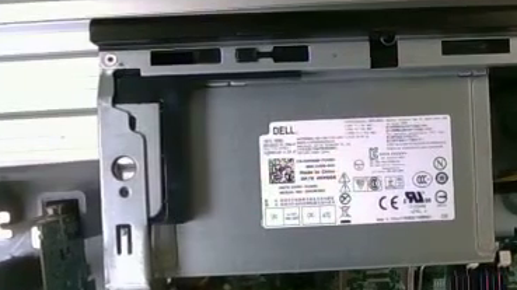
- object width the white label: 42 mm
- Distance (the grey power supply @ (231, 224), the white label @ (353, 173)): 53 mm
- physical length of the white label: 78 mm
